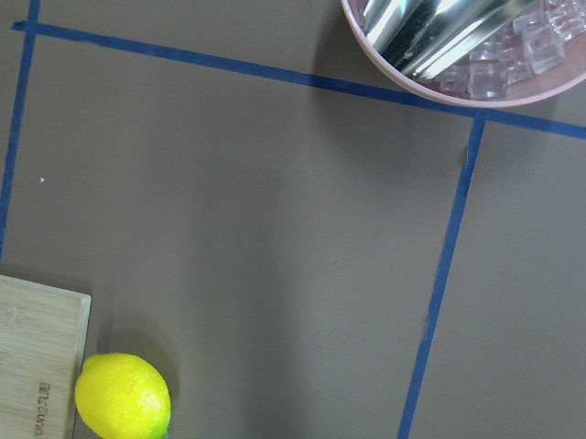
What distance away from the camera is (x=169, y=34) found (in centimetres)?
37.1

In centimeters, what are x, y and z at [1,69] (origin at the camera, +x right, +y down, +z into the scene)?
(-26.6, -13.5, 38.2)

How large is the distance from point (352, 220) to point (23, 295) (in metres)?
0.308

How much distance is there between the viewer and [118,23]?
37.3cm

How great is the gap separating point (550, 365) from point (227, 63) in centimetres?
39.1

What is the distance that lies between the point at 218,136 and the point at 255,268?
0.403ft

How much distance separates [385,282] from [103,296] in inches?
10.29

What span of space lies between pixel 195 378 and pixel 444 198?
28.0cm

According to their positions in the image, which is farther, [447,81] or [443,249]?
[443,249]

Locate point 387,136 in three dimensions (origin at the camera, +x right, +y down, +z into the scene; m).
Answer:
(0.081, -0.071, 0.367)

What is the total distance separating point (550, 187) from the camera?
362 millimetres

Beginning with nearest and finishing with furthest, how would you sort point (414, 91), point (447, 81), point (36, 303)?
point (414, 91)
point (447, 81)
point (36, 303)

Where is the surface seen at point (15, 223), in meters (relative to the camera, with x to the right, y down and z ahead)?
(-0.260, 0.005, 0.394)

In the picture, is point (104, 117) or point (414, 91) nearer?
point (414, 91)

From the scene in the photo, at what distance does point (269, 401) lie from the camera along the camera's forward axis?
39.4 centimetres

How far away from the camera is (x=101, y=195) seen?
38.7 centimetres

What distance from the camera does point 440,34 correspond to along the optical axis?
29.3cm

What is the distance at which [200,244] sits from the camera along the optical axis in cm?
38.6

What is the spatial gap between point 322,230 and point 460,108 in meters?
0.158

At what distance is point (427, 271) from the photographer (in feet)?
1.229

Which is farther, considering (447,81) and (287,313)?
(287,313)

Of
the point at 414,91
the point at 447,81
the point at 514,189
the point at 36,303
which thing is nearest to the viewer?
the point at 414,91

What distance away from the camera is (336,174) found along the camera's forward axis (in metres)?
0.372
